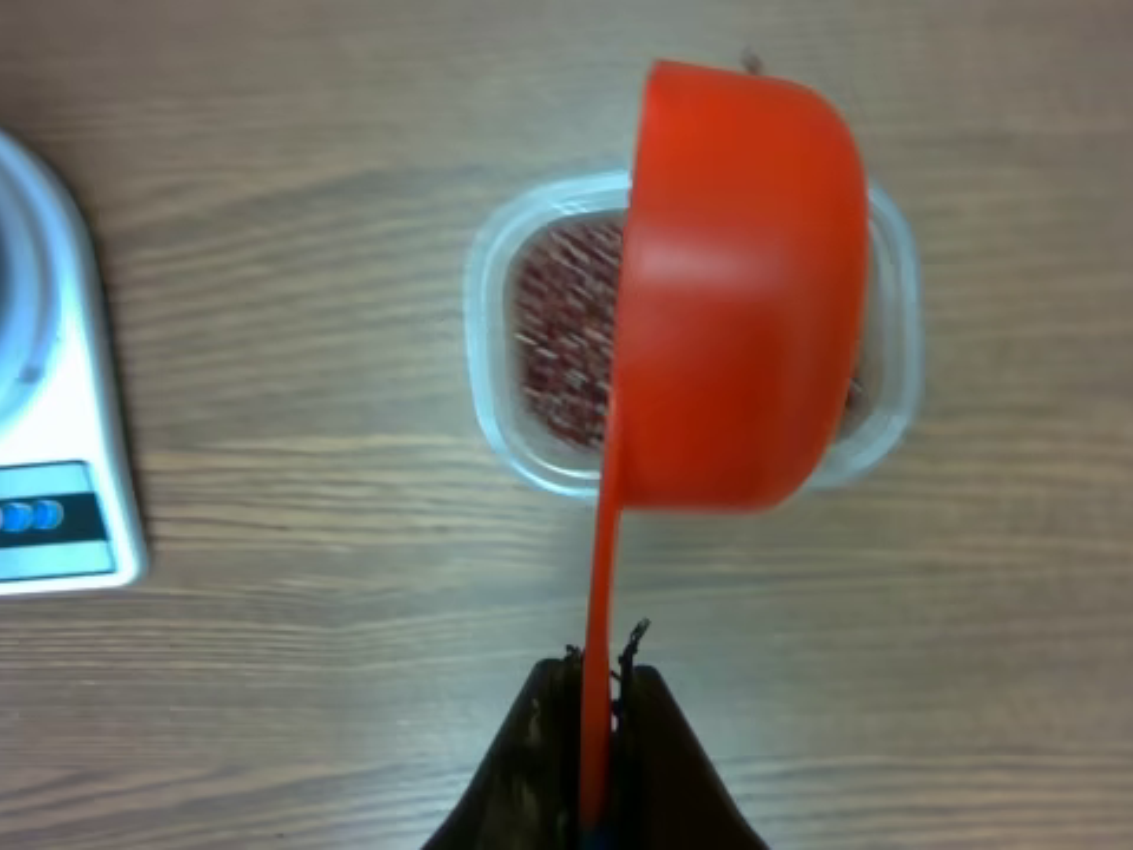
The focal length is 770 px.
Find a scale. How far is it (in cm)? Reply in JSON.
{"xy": [1, 494], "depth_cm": 33.9}
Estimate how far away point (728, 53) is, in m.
0.324
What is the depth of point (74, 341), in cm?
32.7
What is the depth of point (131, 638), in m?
0.368
